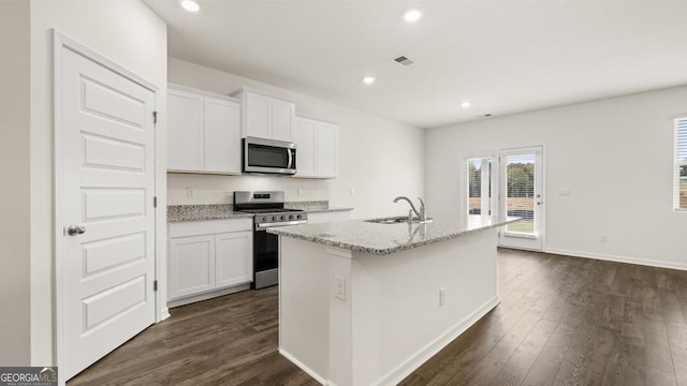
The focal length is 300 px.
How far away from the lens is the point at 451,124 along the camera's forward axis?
6.88 meters

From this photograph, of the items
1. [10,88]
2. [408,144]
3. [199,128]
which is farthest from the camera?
[408,144]

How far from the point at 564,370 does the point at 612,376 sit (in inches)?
10.2

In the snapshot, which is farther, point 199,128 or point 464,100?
point 464,100

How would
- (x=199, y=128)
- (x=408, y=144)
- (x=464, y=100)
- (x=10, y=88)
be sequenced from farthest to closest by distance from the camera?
(x=408, y=144) → (x=464, y=100) → (x=199, y=128) → (x=10, y=88)

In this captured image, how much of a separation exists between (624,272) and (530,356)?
3.34 meters

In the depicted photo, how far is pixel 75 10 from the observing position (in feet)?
6.11

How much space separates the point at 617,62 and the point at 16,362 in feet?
19.3

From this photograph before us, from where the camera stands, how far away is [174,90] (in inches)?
121

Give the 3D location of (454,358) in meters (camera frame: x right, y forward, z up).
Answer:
(0.77, 2.07, -1.15)

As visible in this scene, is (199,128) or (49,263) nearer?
(49,263)

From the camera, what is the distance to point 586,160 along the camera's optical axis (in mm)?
5113

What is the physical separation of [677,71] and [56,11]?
20.7 feet

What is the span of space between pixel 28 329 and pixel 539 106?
6.85 metres

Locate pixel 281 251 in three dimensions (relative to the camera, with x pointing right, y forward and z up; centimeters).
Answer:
(-44, 214, -42)

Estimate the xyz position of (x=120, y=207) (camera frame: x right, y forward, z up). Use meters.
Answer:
(-1.67, 2.23, -0.11)

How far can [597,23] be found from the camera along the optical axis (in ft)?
8.83

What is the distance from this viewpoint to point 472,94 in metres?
4.73

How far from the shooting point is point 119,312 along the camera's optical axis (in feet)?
7.32

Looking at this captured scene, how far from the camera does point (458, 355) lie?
211cm

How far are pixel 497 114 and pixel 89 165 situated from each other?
6.32 m

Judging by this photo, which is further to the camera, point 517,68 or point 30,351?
point 517,68

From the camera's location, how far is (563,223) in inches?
211
